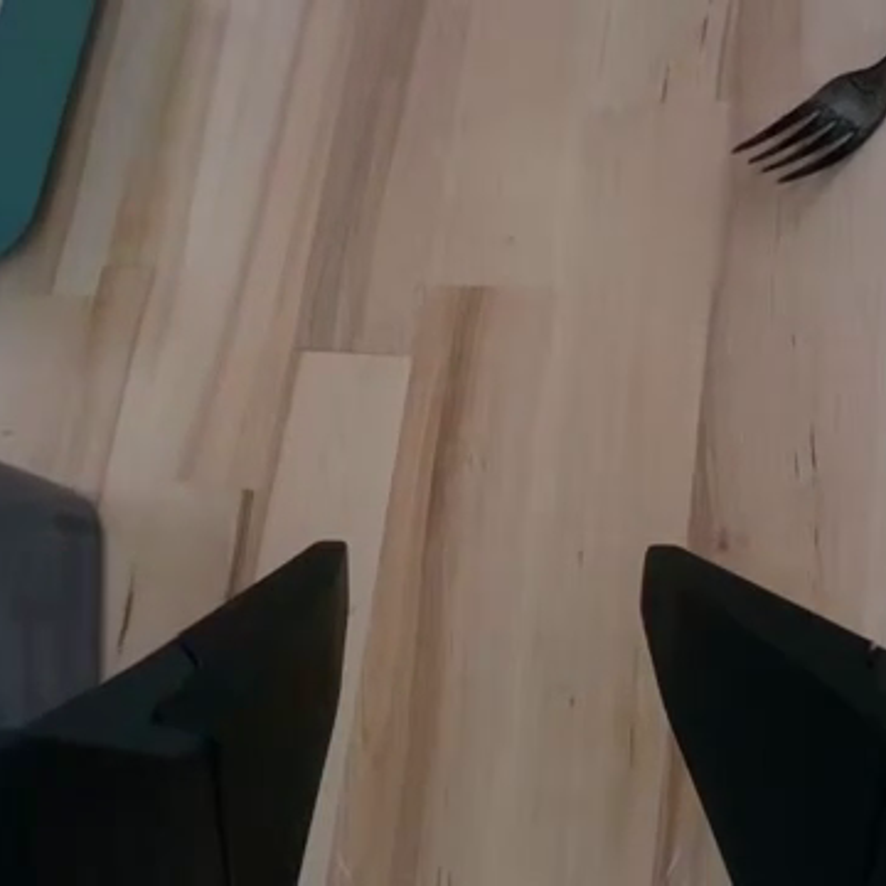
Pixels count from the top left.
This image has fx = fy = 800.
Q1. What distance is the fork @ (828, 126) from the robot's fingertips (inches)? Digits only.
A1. 8.0

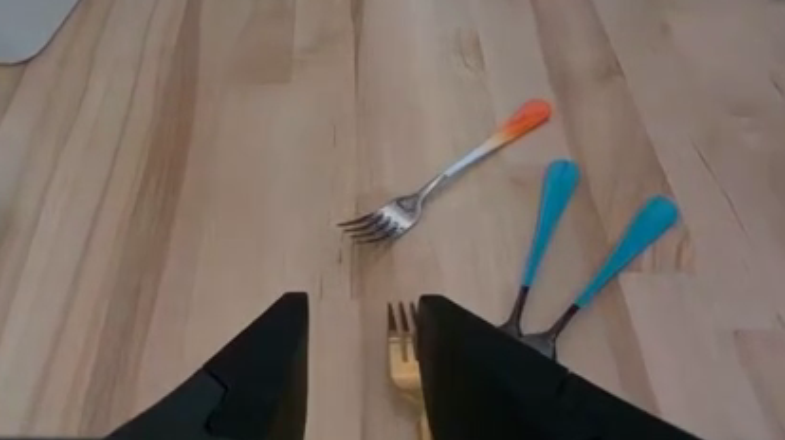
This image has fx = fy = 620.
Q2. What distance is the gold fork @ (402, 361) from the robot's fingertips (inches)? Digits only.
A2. 7.5

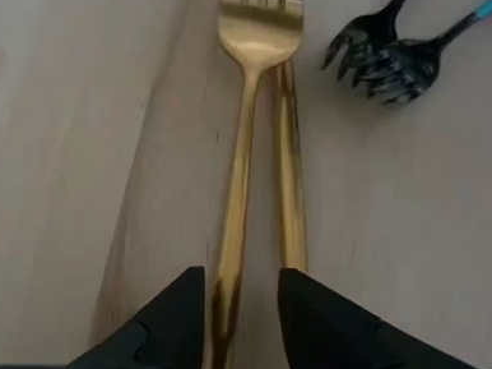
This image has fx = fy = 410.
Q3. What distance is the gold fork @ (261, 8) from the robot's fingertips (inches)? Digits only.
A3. 3.6

